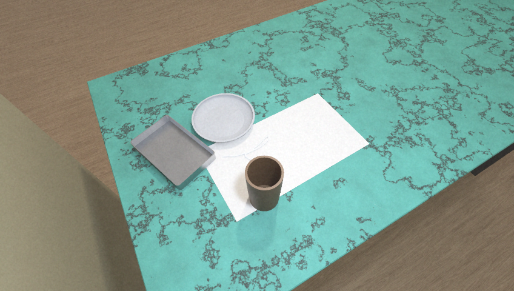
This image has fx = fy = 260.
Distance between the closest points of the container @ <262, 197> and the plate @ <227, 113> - 0.125 meters
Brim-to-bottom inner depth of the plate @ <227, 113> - 0.018 meters
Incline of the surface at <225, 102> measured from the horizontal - 21 deg
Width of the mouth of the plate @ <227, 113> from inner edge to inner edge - 0.155 meters
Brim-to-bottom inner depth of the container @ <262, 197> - 0.114 meters
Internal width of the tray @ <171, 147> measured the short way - 0.112 meters
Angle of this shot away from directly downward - 34 deg
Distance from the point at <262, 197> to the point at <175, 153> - 0.272 meters
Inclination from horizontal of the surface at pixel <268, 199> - 88 deg
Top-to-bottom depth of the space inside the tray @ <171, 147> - 0.022 meters
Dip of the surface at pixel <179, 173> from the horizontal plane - 0 deg
